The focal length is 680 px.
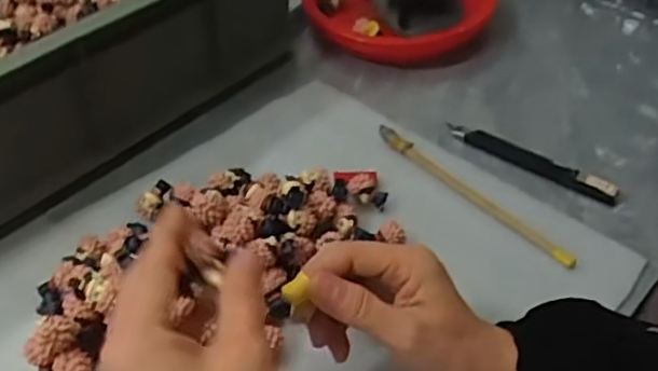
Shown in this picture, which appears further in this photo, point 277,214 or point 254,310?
point 277,214

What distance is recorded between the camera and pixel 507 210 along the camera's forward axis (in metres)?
0.49

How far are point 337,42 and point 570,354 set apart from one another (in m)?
0.36

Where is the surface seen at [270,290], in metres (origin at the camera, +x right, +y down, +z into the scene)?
(-0.037, 0.065, 0.421)

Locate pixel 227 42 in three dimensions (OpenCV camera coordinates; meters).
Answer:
(-0.085, -0.120, 0.568)

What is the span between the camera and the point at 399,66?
2.053 feet

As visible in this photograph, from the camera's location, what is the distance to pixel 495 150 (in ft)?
1.78

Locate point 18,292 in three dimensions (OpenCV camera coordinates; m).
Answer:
(-0.205, 0.071, 0.448)

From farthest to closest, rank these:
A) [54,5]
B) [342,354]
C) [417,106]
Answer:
[54,5] > [417,106] > [342,354]

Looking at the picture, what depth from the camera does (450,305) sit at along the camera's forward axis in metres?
0.35

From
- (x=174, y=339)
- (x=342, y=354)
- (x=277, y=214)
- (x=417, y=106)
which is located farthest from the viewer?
(x=417, y=106)

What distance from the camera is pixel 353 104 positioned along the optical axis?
0.58m

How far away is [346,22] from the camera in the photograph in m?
0.63

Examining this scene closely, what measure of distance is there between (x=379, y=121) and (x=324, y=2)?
181mm

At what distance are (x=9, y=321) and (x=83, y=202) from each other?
11.5cm

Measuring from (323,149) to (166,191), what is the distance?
128mm

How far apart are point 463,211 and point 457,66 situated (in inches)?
7.24

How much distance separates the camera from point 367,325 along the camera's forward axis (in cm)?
33.1

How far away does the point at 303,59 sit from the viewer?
64.4 centimetres

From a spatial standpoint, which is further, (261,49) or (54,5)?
(54,5)

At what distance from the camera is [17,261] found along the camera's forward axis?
47.1 centimetres

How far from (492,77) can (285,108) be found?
7.28 inches

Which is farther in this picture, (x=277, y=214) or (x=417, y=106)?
(x=417, y=106)
